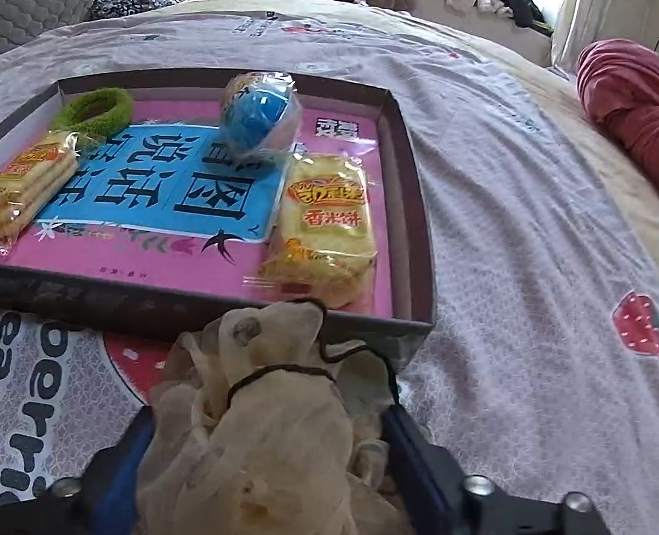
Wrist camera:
Question: Is the spot at pixel (65,59) nearer the camera than the spot at pixel (480,166), or is it the reverse?
Answer: spot at pixel (480,166)

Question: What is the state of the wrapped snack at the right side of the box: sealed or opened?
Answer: Sealed in its wrapper

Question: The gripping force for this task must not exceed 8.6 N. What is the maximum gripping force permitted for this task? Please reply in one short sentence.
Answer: The maximum permitted gripping force is 8.6 N.

Question: Guess how far the spot at pixel (313,409) is from the lens. (Unit: millimetres) No need to be exact. Leave out the unit.
Answer: 76

Question: Where along the depth axis is the beige sheer scrunchie at pixel (271,465), counting from the camera, in millimetres? No need to be exact. Leave out the unit.
Answer: 67

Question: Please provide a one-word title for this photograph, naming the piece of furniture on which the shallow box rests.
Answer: Bed

Question: How far apart, point to point, are the spot at pixel (376,189) and the spot at pixel (65,59), in millimetres? No need to be exact. Leave out the unit.
Answer: 496

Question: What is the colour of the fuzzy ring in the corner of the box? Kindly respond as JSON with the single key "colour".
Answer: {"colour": "green"}

